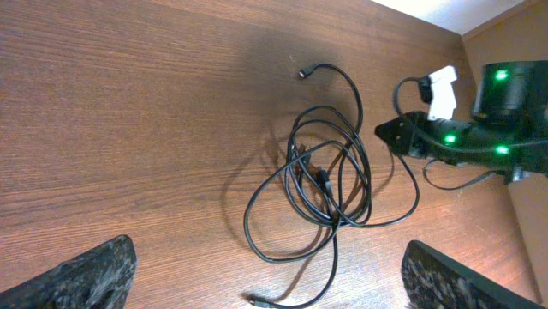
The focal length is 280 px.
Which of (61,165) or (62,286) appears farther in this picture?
(61,165)

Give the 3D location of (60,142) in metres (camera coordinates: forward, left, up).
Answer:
(0.286, 0.223, 0.013)

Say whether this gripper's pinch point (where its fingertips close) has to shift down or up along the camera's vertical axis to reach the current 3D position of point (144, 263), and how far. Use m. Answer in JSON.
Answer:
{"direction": "down", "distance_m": 0.084}

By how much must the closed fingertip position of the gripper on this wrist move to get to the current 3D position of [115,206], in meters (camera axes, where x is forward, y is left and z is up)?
(0.203, 0.171, -0.022)

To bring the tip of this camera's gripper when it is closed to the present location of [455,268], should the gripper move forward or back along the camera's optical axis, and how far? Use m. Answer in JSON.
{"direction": "back", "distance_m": 0.022}

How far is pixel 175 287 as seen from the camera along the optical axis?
30.9 cm

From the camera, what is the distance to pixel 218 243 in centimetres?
34.5

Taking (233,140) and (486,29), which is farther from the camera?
(486,29)

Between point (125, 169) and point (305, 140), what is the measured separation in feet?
0.867

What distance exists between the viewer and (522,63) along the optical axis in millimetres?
306

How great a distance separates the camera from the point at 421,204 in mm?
575

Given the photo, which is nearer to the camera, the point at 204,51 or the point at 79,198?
the point at 79,198

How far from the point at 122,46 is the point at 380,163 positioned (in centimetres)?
46.5

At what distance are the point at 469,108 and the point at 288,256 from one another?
743 mm

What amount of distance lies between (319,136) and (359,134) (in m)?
0.099

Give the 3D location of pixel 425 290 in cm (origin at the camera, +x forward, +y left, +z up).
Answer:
(8.4, -4.6, -4.1)

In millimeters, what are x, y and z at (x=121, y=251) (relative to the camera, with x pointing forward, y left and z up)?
(85, 47, -30)

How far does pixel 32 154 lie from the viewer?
0.273m

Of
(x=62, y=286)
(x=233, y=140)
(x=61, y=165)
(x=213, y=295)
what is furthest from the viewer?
(x=233, y=140)

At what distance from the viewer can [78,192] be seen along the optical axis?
0.284m

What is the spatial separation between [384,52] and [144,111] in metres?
0.542

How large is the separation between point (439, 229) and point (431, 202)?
0.057 m

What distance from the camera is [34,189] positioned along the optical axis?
0.876ft

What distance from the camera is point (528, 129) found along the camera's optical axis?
0.308 metres

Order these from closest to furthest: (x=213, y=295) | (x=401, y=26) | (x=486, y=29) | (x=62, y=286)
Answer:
(x=62, y=286)
(x=213, y=295)
(x=401, y=26)
(x=486, y=29)

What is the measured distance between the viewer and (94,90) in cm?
31.4

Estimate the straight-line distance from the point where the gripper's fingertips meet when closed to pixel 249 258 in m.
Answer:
0.285
